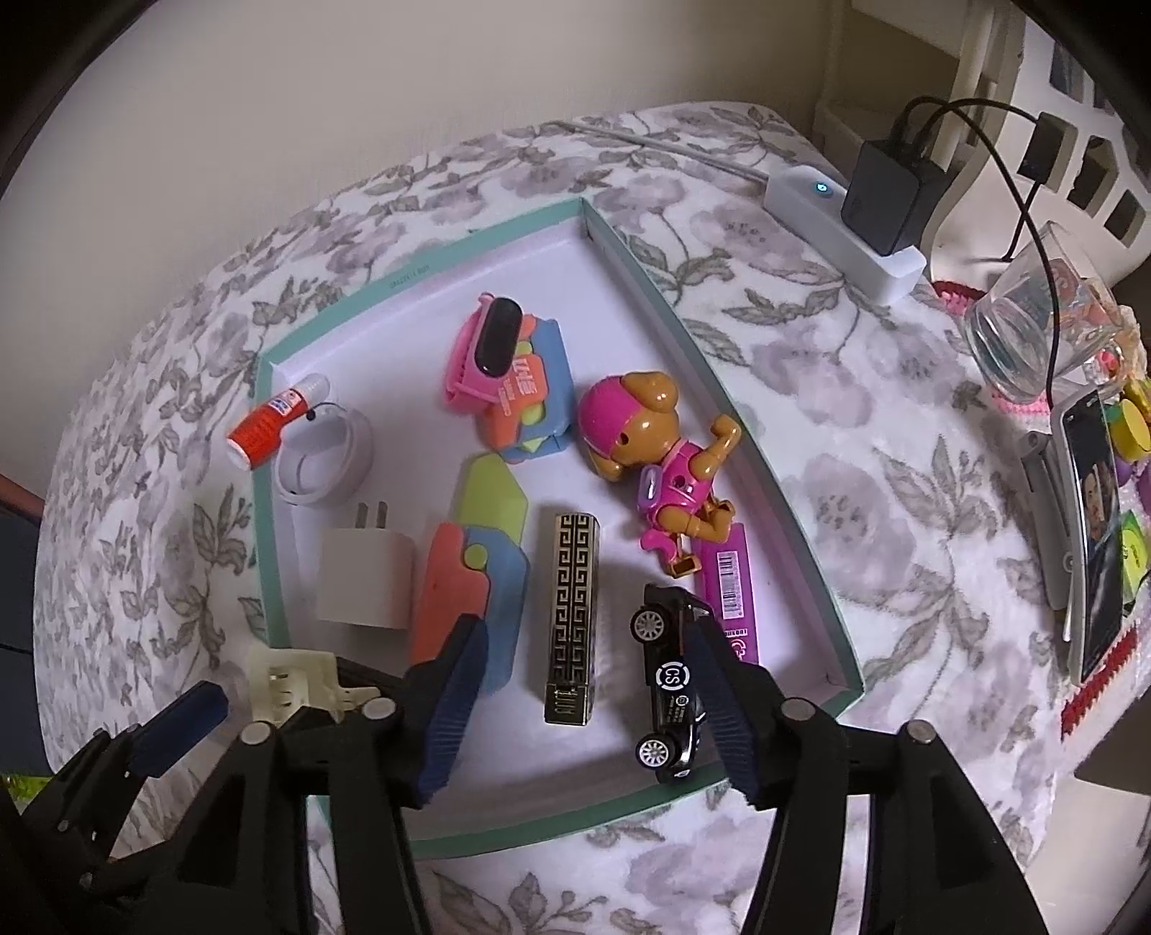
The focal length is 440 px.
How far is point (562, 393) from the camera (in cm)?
18.3
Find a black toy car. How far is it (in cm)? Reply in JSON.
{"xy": [665, 751], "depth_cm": 12.4}
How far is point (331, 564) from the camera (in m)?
0.166
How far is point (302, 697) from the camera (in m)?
0.123
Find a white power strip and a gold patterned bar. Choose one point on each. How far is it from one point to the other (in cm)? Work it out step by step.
White power strip: at (801, 199), depth: about 20.2 cm
Gold patterned bar: at (569, 696), depth: about 14.5 cm
Offset across the image: about 29.4 cm
Depth offset = 20.2 - 14.5 = 5.7 cm
Distance = sqrt(offset across the image^2 + depth offset^2) = sqrt(29.4^2 + 5.7^2) = 29.9 cm
